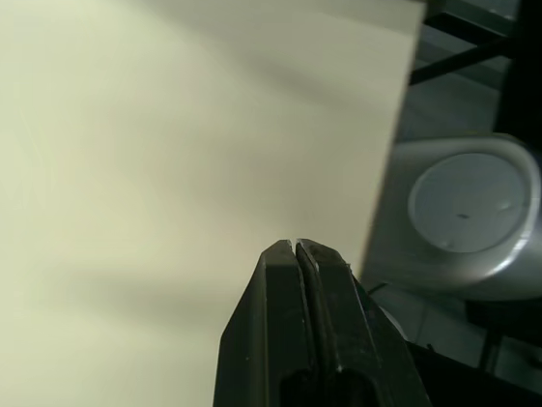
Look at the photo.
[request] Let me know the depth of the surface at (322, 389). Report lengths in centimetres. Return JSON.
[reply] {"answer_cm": 5.9}
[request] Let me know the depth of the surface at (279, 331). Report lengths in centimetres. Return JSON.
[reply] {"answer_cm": 6.2}
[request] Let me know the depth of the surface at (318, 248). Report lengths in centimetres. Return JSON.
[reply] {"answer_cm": 8.2}
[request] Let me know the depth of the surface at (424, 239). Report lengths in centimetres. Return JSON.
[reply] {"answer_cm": 22.6}
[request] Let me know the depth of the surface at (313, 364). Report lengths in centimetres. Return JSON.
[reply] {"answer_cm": 5.9}
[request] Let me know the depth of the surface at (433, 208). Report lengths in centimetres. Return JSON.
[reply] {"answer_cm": 22.2}
